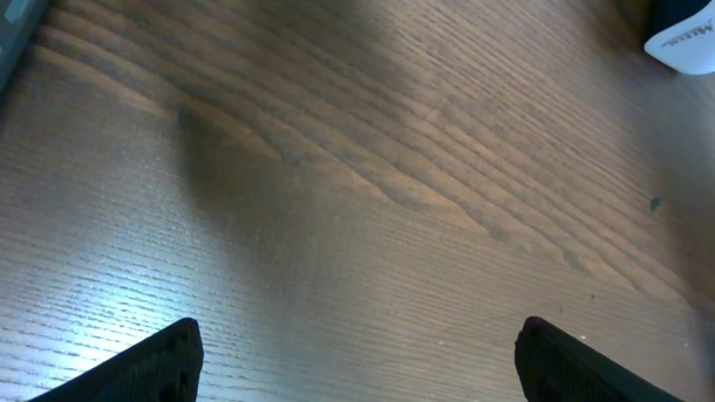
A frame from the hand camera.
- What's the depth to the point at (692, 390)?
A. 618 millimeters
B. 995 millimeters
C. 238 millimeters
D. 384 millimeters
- D
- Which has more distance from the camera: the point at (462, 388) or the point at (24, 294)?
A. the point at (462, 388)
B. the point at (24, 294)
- A
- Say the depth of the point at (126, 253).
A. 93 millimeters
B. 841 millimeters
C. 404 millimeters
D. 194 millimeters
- D
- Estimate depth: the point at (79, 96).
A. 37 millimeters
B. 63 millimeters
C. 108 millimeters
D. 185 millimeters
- D
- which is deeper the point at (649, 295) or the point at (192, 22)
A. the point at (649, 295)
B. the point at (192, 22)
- A
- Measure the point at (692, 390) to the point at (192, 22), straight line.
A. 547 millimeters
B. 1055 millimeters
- A
